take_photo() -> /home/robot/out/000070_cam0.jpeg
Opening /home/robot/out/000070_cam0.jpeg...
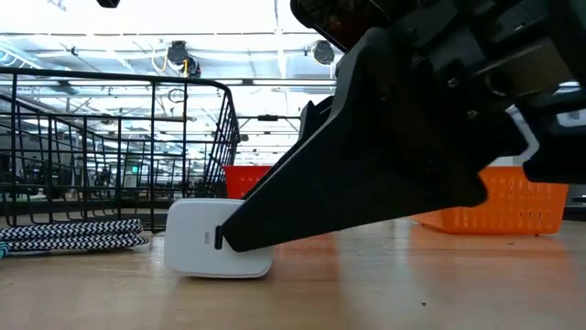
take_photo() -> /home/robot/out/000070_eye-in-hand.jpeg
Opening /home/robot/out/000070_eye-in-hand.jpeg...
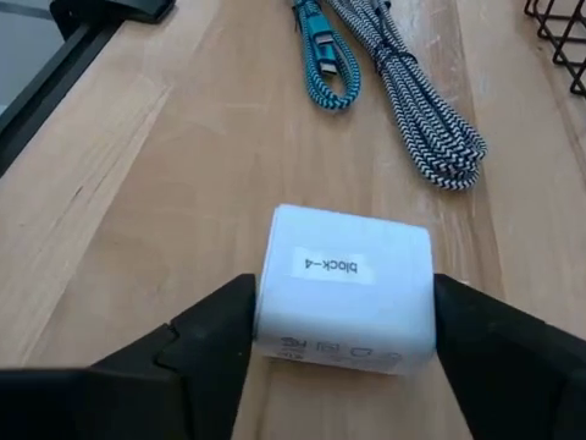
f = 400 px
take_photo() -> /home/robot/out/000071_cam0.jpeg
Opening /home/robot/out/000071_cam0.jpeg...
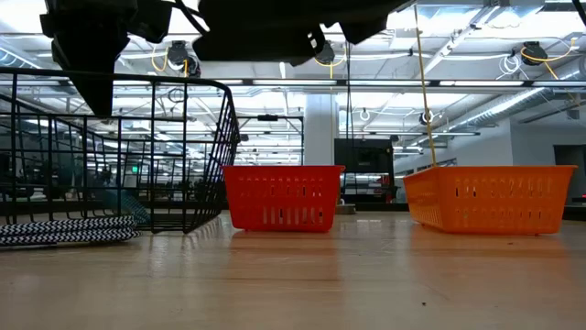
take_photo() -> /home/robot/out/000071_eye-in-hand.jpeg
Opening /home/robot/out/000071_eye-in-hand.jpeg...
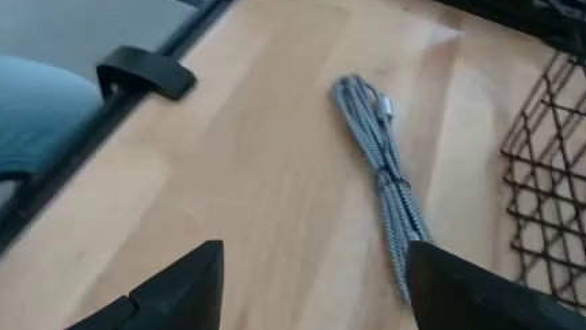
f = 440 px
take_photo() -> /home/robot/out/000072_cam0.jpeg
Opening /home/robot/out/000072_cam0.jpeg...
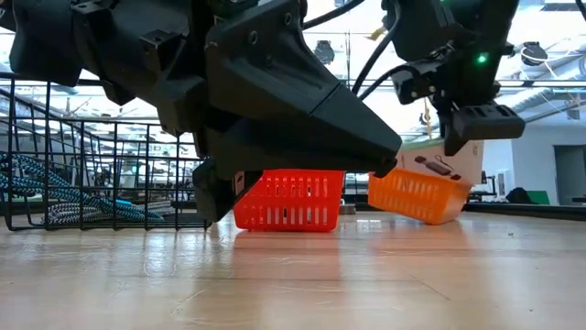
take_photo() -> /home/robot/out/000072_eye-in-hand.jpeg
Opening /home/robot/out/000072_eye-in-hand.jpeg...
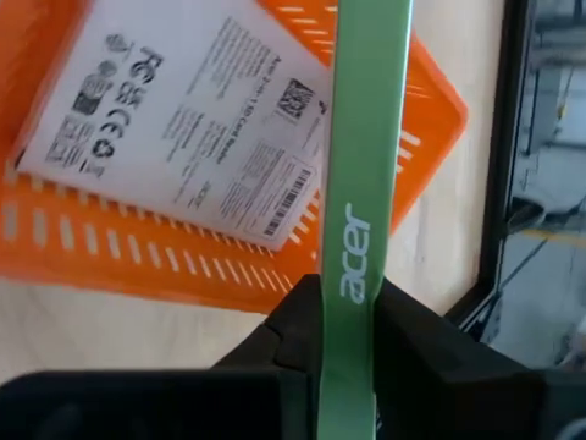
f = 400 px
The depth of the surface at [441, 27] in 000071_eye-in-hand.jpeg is 40 centimetres.
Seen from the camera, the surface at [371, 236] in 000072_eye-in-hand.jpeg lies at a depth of 8 centimetres.
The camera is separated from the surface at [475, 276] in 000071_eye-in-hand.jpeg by 8 centimetres.
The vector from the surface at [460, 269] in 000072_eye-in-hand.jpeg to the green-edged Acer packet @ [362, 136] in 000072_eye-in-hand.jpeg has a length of 38 centimetres.
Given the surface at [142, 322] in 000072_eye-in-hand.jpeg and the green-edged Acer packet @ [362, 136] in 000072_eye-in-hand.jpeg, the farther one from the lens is the surface at [142, 322] in 000072_eye-in-hand.jpeg.
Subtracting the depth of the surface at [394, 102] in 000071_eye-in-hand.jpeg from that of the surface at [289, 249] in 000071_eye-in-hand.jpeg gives -9 centimetres.
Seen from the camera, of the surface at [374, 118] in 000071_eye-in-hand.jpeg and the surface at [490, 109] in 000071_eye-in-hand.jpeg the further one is the surface at [490, 109] in 000071_eye-in-hand.jpeg.
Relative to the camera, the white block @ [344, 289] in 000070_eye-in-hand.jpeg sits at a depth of 10 centimetres.
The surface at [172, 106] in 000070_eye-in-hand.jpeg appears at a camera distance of 18 centimetres.
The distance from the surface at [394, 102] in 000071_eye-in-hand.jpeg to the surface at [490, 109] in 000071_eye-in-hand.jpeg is 8 centimetres.
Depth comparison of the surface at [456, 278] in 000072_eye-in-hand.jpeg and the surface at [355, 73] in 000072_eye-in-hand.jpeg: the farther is the surface at [456, 278] in 000072_eye-in-hand.jpeg.
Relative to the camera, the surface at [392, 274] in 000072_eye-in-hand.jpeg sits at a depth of 32 centimetres.
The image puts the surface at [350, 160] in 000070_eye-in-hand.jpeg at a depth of 16 centimetres.
